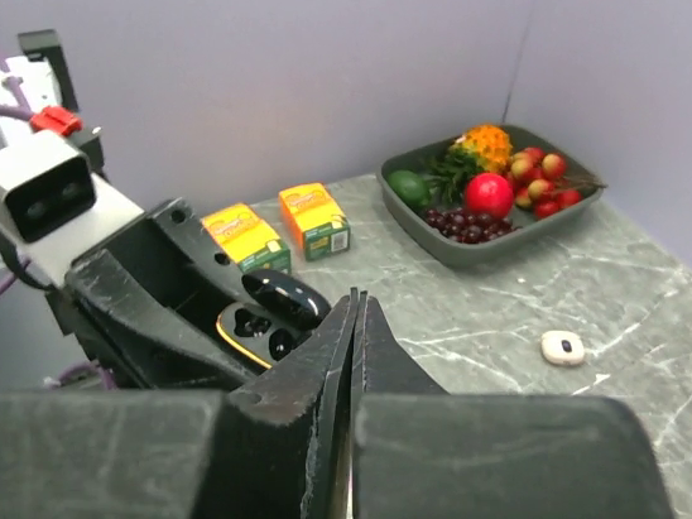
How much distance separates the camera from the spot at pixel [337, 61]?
Roughly 30.3in
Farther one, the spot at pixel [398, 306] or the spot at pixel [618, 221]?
The spot at pixel [618, 221]
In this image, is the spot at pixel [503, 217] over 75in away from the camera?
Nope
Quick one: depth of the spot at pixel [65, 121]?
Roughly 10.1in
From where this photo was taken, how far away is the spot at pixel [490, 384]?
Roughly 23.9in
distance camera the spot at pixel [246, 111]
Roughly 30.0in
